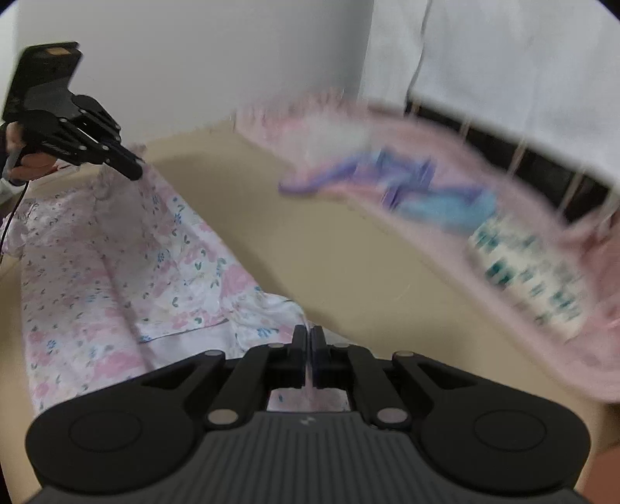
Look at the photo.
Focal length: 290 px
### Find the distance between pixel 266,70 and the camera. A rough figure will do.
57 centimeters

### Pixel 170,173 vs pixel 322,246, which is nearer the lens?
pixel 322,246

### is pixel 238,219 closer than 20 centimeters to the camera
nope

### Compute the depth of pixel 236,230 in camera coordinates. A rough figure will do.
32 centimeters

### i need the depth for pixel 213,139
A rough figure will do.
52 centimeters

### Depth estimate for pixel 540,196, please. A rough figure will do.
42 centimeters

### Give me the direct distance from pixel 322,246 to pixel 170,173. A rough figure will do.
28 centimeters

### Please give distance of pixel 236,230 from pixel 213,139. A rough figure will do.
31 centimeters

